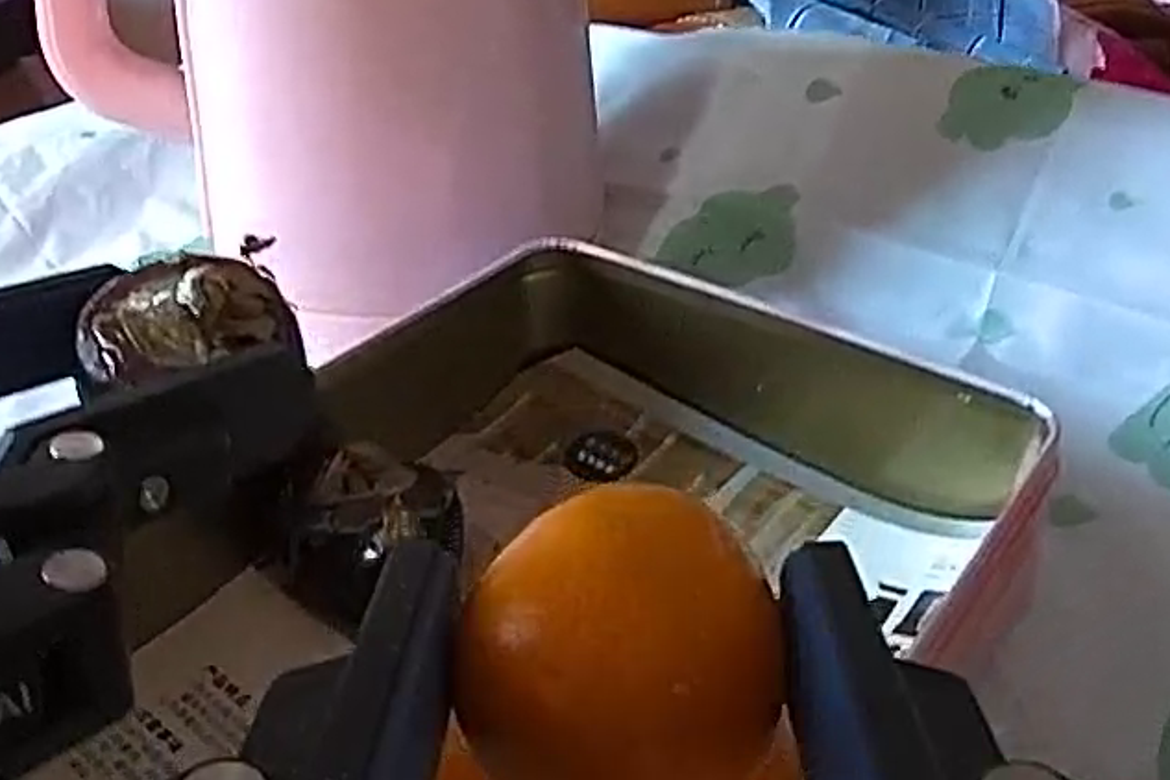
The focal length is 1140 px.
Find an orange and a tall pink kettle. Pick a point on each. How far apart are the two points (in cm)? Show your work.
Orange: pixel (621, 640), depth ≈ 10.5 cm
Tall pink kettle: pixel (387, 98), depth ≈ 32.5 cm
Difference in the image plane ≈ 11.1 cm
Depth difference = 32.5 − 10.5 = 22.0 cm
Total distance = √(difference in the image plane² + depth difference²) = √(11.1² + 22.0²) = 24.6 cm
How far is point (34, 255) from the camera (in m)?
0.402
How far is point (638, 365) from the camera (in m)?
0.311
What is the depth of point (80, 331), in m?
0.175
